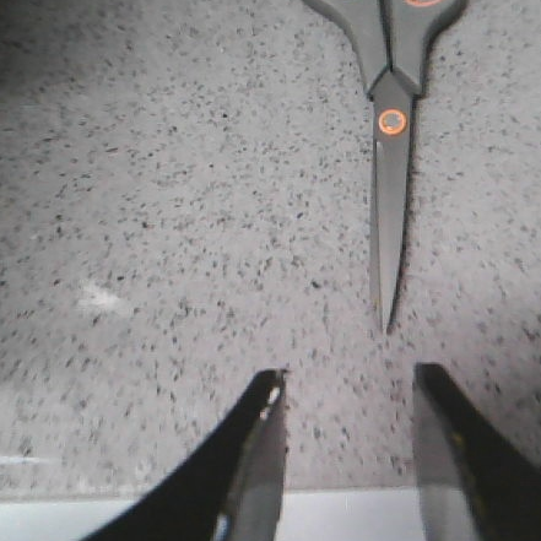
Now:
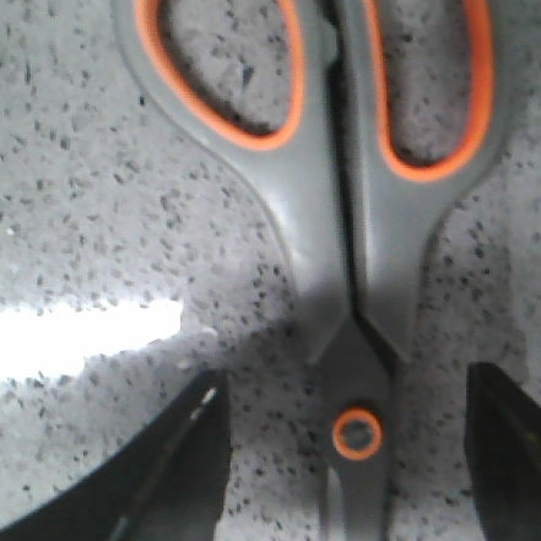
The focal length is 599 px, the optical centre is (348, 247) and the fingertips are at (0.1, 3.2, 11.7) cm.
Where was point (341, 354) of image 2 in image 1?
[382, 87]
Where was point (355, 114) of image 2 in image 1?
out of view
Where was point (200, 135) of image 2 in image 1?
out of view
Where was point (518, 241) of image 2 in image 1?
[480, 49]
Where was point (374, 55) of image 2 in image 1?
out of view
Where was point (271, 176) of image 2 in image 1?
[349, 9]
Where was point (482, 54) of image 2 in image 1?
out of view
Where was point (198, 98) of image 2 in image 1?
out of view
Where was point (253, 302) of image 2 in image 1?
[338, 78]
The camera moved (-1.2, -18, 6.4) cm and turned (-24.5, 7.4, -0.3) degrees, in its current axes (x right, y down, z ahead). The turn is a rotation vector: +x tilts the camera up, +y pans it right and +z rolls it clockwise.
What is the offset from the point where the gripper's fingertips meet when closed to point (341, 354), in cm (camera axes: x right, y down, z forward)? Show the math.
In image 1: (382, 87)
Lens distortion: small
Corrected for the turn = (382, 87) rotated by (24.5, -7.4, 0.3) degrees = (304, -247)
Parallax in y = -247 - 354 = -601 px
Pixels from centre = -247 - 247 = -494 px
Depth = (focal length * move down - pixels from centre * move ahead) / parallax = (599 * (-18) - (-494) * 6.4) / (-601) = (-10782 - (-3161.6)) / (-601) = -7620.4 / (-601) = 12.7 cm
Right of the camera = (x - centre x) * depth / focal length = (341 - 348) * 12.7 / 599 = -0.1 cm
Down from the camera = (y - centre y) * depth / focal length = (354 - 247) * 12.7 / 599 = 2.3 cm
From the fingertips = (right, down, depth) - fingertips = (-0.1, 2.3, 12.7) - (0.1, 3.2, 11.7) = (-0.2, -0.9, 1.0) cm
Would the fingertips close on that exact spot? maybe
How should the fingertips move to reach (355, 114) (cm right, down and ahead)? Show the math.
In image 1: out of view, so can't triangulate
Estimated depth ~ 12.1 cm
Right of the camera = (x - centre x) * depth / focal length = (355 - 348) * 12.1 / 599 = 0.1 cm
Down from the camera = (y - centre y) * depth / focal length = (114 - 247) * 12.1 / 599 = -2.7 cm
From the fingertips = (right, down, depth) - fingertips = (0.1, -2.7, 12.1) - (0.1, 3.2, 11.7) = (0.0, -5.9, 0.4) cm
Would the fingertips close on that exact spot? no
